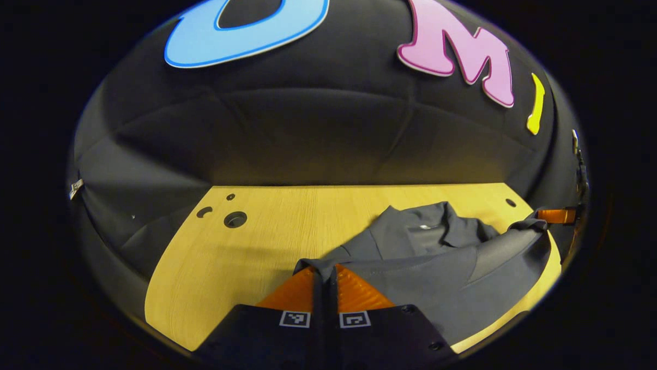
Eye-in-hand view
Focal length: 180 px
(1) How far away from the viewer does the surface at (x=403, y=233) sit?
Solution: Depth: 29.2 cm.
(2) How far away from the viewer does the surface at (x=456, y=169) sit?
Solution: Depth: 39.5 cm.
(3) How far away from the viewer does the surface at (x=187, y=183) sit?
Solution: Depth: 37.1 cm.
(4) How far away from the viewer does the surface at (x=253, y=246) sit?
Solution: Depth: 27.0 cm.
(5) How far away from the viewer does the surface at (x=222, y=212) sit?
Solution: Depth: 34.4 cm.
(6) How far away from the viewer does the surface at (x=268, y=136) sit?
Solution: Depth: 30.4 cm.
